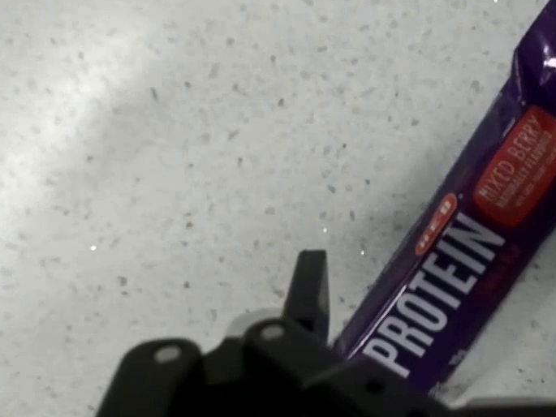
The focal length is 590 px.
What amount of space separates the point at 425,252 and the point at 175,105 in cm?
9.1

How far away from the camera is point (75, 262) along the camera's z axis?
0.213 m

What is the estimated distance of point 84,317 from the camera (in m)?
0.219

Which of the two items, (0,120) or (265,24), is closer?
(265,24)

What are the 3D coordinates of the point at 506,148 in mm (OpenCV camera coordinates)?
(67, -18, 166)

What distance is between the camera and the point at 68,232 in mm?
211

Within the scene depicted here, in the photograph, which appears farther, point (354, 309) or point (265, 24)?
point (354, 309)

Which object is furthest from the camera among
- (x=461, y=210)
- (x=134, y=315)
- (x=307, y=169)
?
(x=134, y=315)

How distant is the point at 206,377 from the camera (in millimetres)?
114

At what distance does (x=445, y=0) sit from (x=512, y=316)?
4.28 inches

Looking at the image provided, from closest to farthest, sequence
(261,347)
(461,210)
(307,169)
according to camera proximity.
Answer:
(261,347) → (461,210) → (307,169)

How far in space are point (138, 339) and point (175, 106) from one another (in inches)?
3.28

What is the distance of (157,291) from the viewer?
21.3 centimetres

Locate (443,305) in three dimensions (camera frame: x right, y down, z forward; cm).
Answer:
(5.2, 3.1, 18.1)

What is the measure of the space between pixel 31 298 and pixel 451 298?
14.3 centimetres

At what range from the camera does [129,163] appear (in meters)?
0.201

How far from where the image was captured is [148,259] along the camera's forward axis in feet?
0.688

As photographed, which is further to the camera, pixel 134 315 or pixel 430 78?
pixel 134 315

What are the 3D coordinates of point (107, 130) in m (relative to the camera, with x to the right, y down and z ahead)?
(-0.053, -0.025, 0.199)

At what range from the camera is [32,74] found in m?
0.197

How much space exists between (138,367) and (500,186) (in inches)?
4.44

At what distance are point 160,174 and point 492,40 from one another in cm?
11.4

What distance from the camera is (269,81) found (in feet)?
0.615
